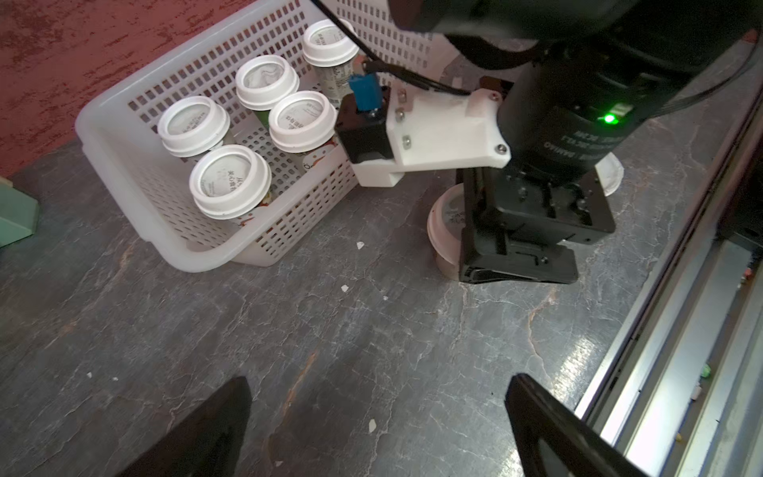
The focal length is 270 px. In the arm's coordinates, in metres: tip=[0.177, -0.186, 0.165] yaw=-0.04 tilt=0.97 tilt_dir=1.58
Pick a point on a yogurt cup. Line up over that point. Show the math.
Yogurt cup: at (231, 176)
Going straight down, the gripper lands at: (394, 391)
Gap right in the picture ≈ -0.151 m
Gap up in the picture ≈ 0.174 m
Picture right, in the arm's axes = (cos(yaw), sin(yaw)) = (cos(-0.04), sin(-0.04)) = (0.999, -0.040)
Picture up, in the arm's axes = (-sin(yaw), cos(yaw)) = (0.040, 0.999)
Move = gap right × picture right + gap up × picture up = -0.151 × (0.999, -0.040) + 0.174 × (0.040, 0.999) = (-0.144, 0.180) m
Goal = tip + move = (0.177, -0.186) + (-0.144, 0.180) = (0.033, -0.006) m
Distance to move = √((-0.144)² + 0.180²) = 0.231 m
Lined up to begin with (within 0.02 m)? 0.231 ≥ 0.02, so no
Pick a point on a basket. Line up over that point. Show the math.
Basket: at (179, 232)
Going straight down, the gripper lands at: (394, 391)
Gap right in the picture ≈ -0.162 m
Gap up in the picture ≈ 0.104 m
Picture right, in the arm's axes = (cos(yaw), sin(yaw)) = (cos(-0.04), sin(-0.04)) = (0.999, -0.040)
Picture up, in the arm's axes = (-sin(yaw), cos(yaw)) = (0.040, 0.999)
Move = gap right × picture right + gap up × picture up = -0.162 × (0.999, -0.040) + 0.104 × (0.040, 0.999) = (-0.158, 0.110) m
Goal = tip + move = (0.177, -0.186) + (-0.158, 0.110) = (0.019, -0.076) m
Distance to move = √((-0.158)² + 0.110²) = 0.193 m
Lined up to begin with (within 0.02 m)? 0.193 ≥ 0.02, so no
